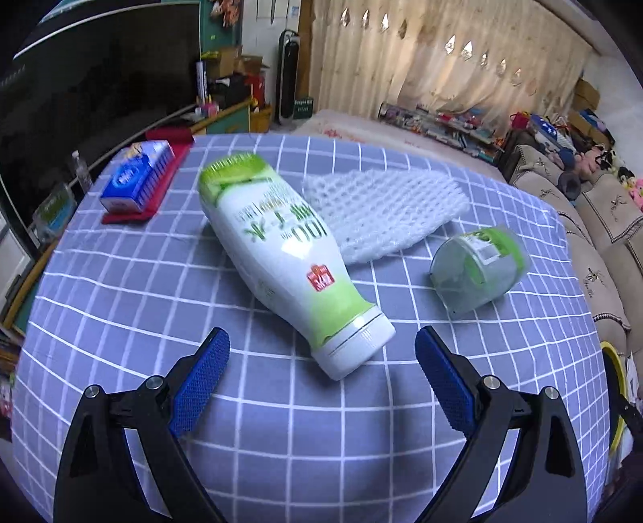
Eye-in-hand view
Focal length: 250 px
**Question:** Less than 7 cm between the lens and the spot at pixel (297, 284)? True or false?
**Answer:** False

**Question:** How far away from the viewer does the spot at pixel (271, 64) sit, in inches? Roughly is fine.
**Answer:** 62 in

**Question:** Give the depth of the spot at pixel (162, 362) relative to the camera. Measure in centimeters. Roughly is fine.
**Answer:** 11 cm

